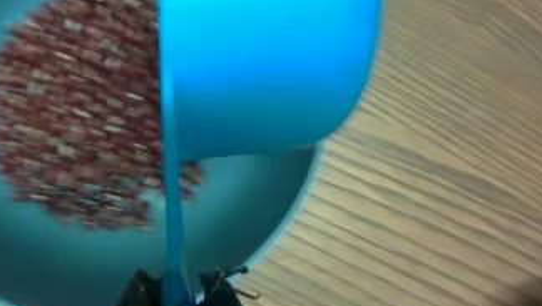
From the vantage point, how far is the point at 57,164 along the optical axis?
23.2cm

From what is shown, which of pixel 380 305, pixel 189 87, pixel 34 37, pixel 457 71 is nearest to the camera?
pixel 189 87

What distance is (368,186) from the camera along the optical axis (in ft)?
1.02

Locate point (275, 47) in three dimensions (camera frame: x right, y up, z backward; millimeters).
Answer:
(1, 21, -109)

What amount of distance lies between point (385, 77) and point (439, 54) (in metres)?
0.04

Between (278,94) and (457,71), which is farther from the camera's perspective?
(457,71)

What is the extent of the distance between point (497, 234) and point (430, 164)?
0.05 m

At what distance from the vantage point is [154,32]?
0.24 metres

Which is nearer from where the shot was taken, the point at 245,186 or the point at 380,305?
the point at 245,186

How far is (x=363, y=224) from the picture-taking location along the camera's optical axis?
1.015 ft

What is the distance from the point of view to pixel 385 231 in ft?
1.02

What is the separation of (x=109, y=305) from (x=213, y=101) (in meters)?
0.11

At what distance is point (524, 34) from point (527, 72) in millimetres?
24

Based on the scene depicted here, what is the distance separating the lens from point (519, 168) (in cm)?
33.2

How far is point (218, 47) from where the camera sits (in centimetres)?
10.6

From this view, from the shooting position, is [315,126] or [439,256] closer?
[315,126]

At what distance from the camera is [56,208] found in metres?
0.23

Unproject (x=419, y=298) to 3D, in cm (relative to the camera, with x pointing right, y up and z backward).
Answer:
(7.8, -7.7, -31.2)

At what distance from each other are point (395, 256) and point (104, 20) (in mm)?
198

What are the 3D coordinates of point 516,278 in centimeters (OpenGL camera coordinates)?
(13.3, -6.8, -32.4)

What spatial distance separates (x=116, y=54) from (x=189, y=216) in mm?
81

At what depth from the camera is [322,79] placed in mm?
115

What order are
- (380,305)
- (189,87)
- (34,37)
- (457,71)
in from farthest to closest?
(457,71)
(380,305)
(34,37)
(189,87)
